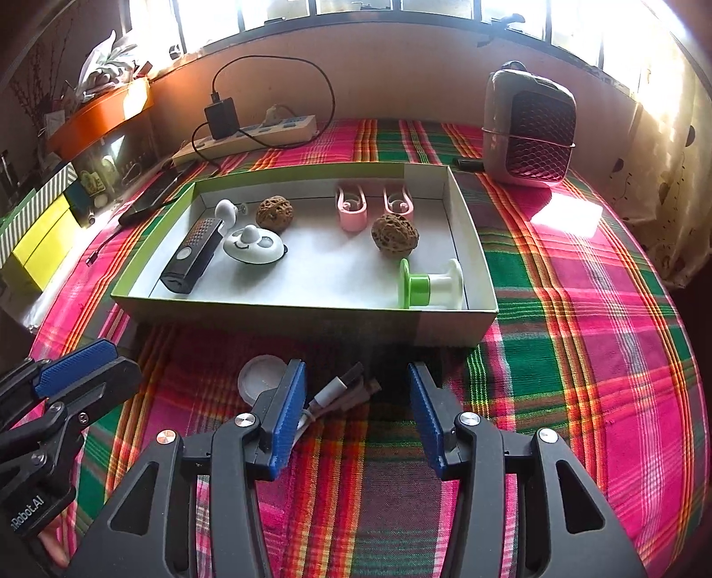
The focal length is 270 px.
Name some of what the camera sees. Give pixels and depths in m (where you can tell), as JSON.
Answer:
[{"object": "white disc-shaped gizmo", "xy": [254, 249], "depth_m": 0.171}, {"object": "bundled white cable", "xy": [338, 389]}, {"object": "shallow cardboard box", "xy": [312, 323], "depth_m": 0.127}, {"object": "little white round lid", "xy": [260, 378], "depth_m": 0.118}, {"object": "small heater", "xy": [530, 129], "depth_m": 0.188}, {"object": "dark rectangular gadget", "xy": [192, 258], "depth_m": 0.168}]

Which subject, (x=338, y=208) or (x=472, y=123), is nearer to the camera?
(x=338, y=208)

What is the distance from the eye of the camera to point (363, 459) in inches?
4.30

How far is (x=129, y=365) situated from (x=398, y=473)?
0.428ft

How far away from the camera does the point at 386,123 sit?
0.39 meters

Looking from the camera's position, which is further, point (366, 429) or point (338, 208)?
point (338, 208)

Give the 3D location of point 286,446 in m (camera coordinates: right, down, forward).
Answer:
(-0.022, 0.048, 0.078)

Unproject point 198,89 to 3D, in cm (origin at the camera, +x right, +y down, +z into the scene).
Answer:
(-31.3, -41.9, 36.0)

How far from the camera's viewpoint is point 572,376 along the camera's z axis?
4.70 inches

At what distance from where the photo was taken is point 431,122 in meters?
0.40

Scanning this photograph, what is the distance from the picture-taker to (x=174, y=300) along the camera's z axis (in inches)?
4.98

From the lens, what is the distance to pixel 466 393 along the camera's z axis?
124 millimetres

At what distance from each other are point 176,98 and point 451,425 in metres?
0.68

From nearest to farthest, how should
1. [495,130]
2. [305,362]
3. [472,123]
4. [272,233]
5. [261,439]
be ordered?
1. [261,439]
2. [305,362]
3. [272,233]
4. [495,130]
5. [472,123]

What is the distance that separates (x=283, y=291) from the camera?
171mm

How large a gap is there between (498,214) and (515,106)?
113mm

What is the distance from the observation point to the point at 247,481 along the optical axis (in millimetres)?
54

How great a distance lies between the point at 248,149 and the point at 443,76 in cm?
34.9
